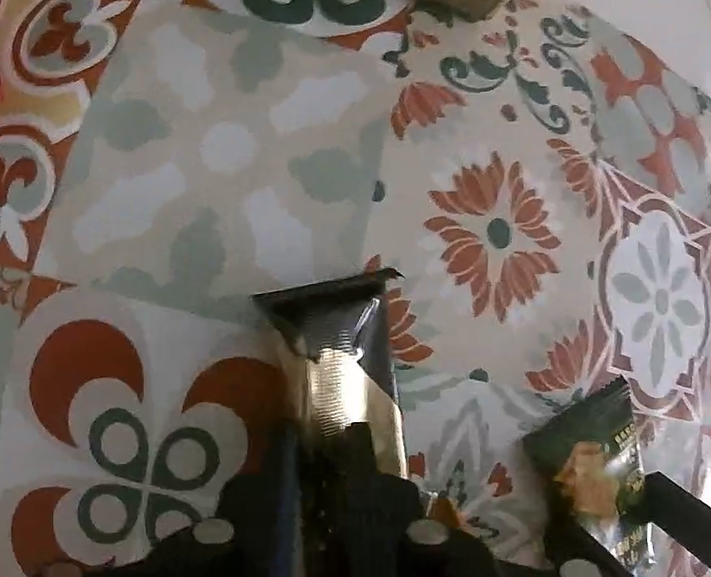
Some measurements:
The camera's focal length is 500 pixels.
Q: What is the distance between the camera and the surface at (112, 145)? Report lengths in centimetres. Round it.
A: 13 cm
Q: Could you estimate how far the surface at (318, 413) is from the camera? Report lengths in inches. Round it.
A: 4 in
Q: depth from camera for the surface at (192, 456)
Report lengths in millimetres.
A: 123 mm
